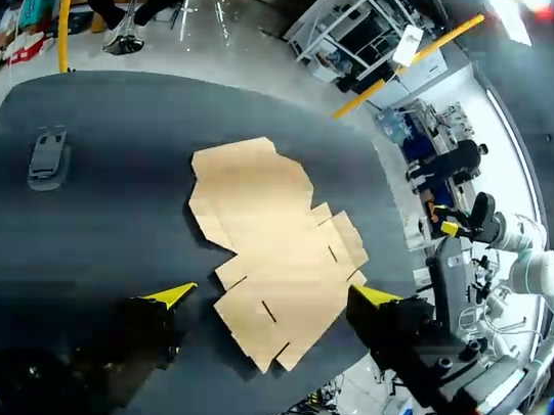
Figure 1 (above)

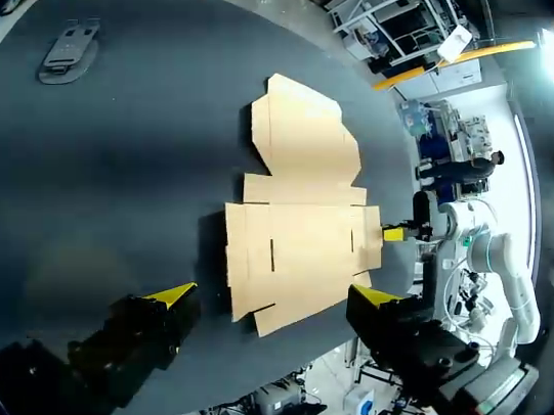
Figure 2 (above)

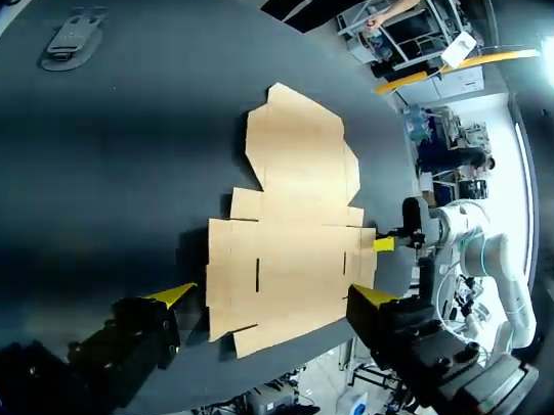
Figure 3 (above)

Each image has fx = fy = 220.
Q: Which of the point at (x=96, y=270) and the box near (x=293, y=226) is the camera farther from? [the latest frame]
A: The box near (x=293, y=226) lies farther out.
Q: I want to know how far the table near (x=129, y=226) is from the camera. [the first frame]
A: Looks like 24.0 cm.
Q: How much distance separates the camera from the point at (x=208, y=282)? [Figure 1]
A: It's 28.1 cm away.
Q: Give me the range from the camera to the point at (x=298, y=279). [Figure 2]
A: 30.6 cm from the camera.
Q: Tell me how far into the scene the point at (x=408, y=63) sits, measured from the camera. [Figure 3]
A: The point at (x=408, y=63) sits about 237.9 cm away.
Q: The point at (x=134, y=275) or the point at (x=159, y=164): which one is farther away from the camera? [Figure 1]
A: The point at (x=159, y=164) is deeper.
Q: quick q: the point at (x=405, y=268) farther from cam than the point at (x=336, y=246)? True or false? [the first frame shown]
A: true
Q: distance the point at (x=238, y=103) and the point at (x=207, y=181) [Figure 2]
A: Roughly 12.1 cm in a straight line.
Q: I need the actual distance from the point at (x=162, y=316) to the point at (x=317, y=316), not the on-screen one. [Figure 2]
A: They're about 32.1 cm apart.
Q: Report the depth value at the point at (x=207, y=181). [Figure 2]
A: Approximately 23.8 cm.
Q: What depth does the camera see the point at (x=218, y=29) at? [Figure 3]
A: Depth: 24.5 cm.
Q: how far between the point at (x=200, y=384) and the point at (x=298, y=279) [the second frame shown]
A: I'd say 21.1 cm.
